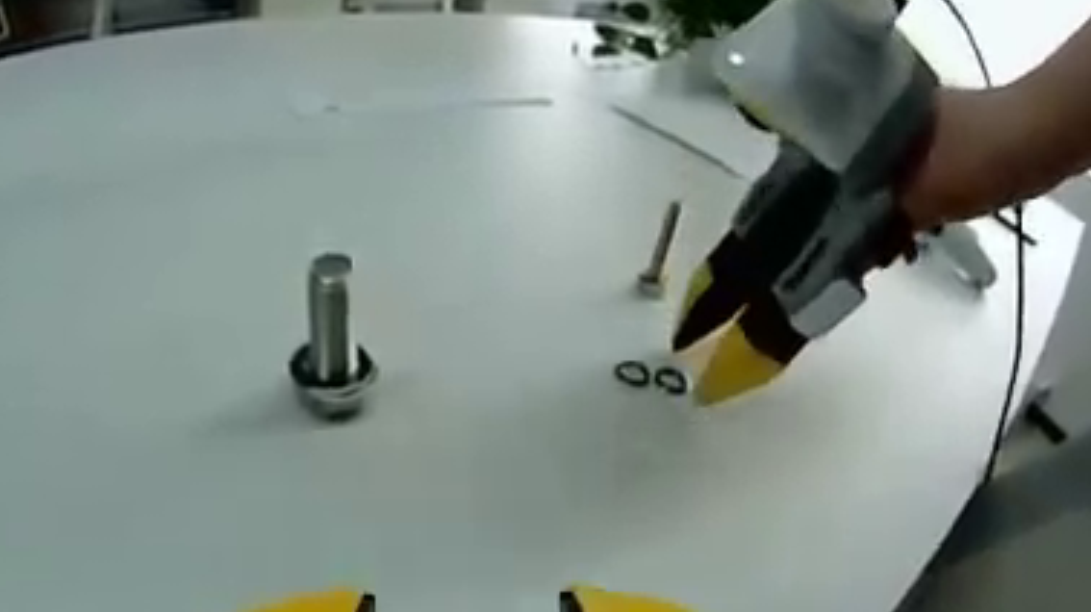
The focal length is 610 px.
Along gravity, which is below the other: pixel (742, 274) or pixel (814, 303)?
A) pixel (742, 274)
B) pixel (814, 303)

A

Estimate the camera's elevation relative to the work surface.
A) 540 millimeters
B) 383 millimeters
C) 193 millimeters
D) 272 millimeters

C

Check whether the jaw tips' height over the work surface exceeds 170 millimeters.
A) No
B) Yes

A

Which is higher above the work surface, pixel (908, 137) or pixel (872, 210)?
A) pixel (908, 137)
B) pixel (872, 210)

A

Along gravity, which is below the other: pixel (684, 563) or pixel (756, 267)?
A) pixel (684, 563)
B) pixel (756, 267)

A

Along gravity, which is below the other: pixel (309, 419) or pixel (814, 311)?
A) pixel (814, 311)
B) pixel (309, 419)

B

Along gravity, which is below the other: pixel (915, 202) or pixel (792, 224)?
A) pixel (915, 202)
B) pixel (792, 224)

B

